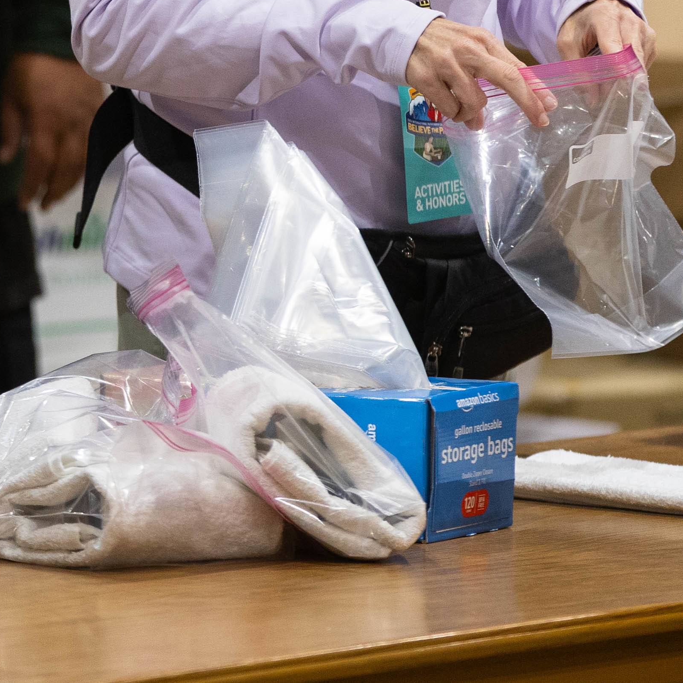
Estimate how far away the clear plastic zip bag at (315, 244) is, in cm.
369.9
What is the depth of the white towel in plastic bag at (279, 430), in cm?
356.4
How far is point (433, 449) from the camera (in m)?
3.647
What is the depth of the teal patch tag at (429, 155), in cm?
396.8
